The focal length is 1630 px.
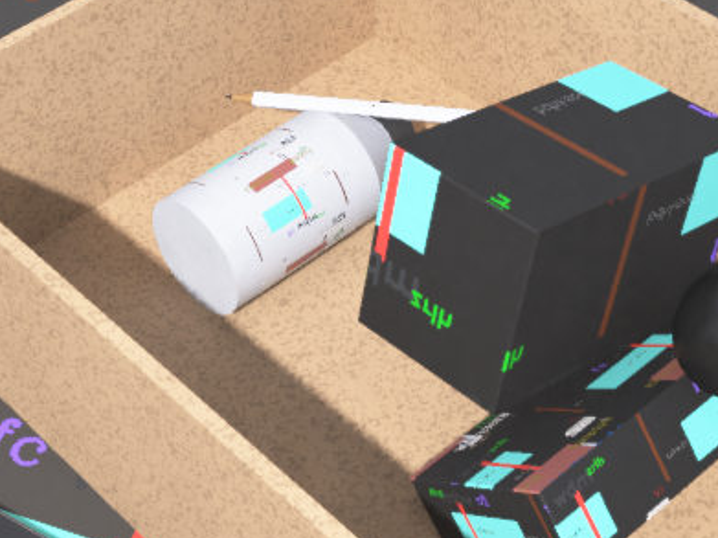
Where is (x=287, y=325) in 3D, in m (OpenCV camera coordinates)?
(-0.032, 0.026, 0.741)

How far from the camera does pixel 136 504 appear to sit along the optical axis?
0.648 m

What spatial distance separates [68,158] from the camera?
2.491 feet

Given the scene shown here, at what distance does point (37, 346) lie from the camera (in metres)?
0.640

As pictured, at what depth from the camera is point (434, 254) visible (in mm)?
590

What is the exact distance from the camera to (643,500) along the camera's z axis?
0.606m

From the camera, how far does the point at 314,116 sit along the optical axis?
2.466ft

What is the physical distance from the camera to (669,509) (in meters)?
0.675

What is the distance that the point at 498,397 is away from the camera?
1.935 ft

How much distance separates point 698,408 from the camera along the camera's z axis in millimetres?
622
